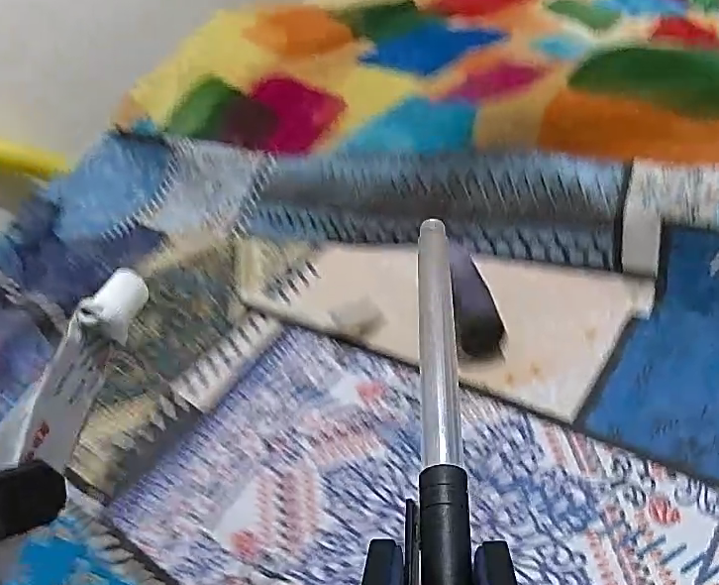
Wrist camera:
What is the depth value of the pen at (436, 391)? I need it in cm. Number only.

14.0

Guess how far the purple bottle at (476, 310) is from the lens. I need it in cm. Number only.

32.3

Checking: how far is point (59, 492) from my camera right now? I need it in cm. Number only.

14.9

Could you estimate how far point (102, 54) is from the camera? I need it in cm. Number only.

133.0

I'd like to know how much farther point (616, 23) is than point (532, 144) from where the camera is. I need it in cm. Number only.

32.4

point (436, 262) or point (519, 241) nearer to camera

point (436, 262)

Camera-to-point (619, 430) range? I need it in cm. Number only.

27.2

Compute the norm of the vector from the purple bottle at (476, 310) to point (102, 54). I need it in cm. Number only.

136.7

